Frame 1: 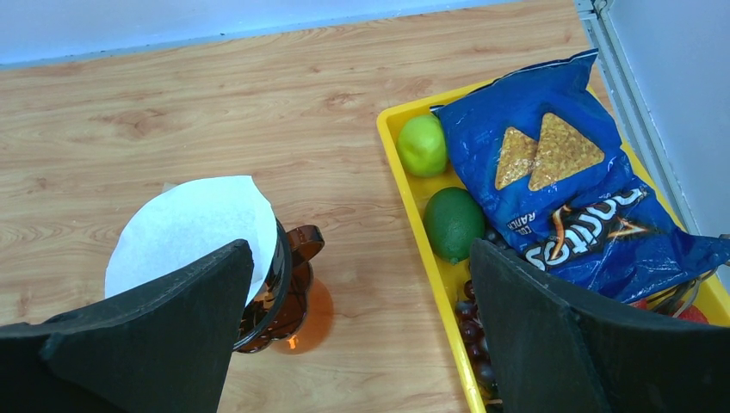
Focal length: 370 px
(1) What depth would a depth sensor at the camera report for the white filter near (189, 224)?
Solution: 22.3 cm
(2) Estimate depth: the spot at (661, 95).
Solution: 49.0 cm
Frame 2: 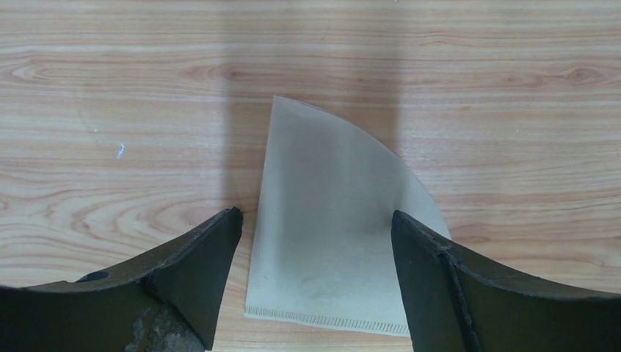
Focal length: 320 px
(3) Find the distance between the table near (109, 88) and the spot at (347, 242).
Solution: 12.6 cm
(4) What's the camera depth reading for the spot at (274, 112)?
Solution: 13.8 cm
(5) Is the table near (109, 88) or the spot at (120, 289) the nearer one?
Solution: The spot at (120, 289)
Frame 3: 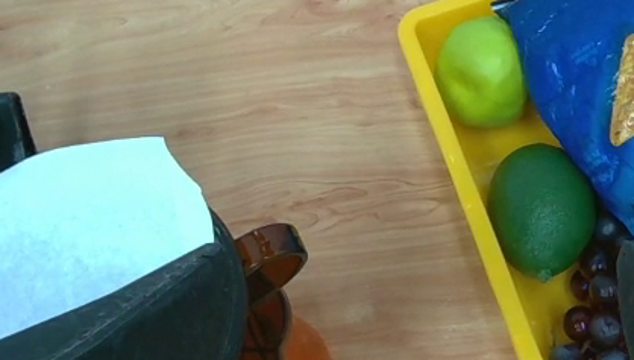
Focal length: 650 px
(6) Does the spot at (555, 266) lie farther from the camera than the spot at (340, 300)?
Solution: No
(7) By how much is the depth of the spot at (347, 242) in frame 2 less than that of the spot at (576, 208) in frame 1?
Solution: 18.0 cm
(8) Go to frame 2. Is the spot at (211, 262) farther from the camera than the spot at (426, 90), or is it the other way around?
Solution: The spot at (426, 90)
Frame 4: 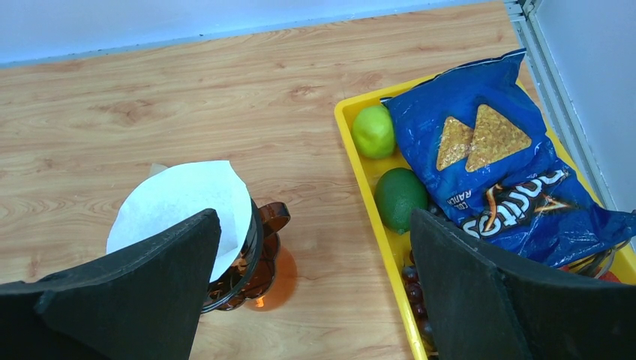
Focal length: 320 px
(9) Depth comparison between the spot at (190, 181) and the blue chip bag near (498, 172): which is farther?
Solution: The blue chip bag near (498, 172)
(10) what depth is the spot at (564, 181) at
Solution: 33.2 cm
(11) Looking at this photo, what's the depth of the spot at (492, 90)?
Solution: 35.4 cm
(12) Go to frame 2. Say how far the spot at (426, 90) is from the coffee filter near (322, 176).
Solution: 5.8 cm
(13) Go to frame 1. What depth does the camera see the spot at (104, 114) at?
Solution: 58.5 cm
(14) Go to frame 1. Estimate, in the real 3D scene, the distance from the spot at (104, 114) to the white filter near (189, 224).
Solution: 50.0 cm
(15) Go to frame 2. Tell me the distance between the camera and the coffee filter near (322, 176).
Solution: 14.5 cm
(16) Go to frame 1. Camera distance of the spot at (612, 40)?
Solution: 55.7 cm
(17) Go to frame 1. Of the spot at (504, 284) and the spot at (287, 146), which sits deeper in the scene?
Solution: The spot at (287, 146)
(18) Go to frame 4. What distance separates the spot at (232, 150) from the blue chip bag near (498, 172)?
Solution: 37.4 cm
